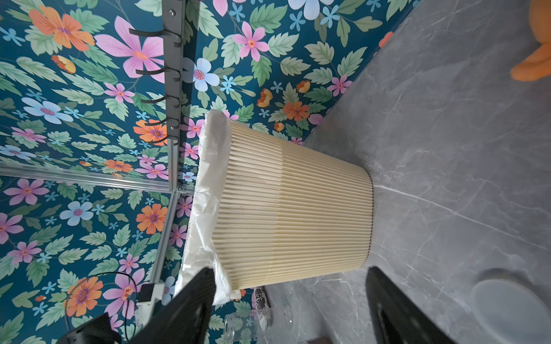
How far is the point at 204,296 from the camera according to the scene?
86mm

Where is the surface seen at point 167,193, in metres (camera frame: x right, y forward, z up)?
(-0.528, 0.870, -0.110)

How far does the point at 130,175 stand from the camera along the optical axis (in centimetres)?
78.9

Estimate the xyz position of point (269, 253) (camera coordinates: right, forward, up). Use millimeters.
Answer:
(-19, 255, -106)

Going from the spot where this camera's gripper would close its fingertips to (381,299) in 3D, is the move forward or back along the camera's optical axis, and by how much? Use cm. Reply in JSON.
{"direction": "back", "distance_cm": 1.8}

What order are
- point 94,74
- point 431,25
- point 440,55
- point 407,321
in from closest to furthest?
point 407,321 < point 440,55 < point 431,25 < point 94,74

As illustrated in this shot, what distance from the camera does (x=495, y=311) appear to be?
8.03 inches

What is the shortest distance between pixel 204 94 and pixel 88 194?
659mm

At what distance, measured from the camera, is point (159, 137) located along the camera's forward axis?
619mm

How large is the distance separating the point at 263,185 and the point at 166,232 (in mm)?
747

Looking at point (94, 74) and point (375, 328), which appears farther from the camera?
point (94, 74)

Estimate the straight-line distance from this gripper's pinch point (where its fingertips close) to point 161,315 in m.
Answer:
0.052

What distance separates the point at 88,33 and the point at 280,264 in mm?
527

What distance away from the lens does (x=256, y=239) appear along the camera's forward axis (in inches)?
9.60

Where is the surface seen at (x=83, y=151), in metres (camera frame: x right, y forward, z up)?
(-0.682, 0.650, 0.050)

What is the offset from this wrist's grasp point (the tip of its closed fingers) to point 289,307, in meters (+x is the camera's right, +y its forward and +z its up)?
(0.015, 0.470, -0.332)

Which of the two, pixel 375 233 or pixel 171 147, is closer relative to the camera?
pixel 375 233

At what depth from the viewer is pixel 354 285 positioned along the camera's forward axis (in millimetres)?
372

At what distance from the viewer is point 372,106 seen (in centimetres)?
40.5

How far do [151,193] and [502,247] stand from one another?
1037 millimetres

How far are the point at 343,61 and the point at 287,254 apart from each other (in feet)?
1.353

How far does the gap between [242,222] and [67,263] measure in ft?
2.713

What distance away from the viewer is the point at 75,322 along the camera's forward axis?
59.8 centimetres

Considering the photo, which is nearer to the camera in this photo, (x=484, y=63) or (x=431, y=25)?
(x=484, y=63)

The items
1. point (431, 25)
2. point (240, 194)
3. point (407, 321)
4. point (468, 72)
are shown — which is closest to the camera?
point (407, 321)

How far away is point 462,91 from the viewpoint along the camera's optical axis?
264 millimetres

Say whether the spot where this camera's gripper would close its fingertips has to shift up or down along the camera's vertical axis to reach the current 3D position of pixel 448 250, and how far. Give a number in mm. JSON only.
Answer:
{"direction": "down", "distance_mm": 50}
